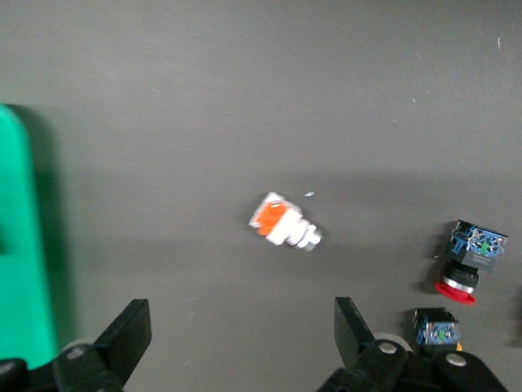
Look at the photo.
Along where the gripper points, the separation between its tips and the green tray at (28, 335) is 19cm.
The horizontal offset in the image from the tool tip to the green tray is 26cm left.
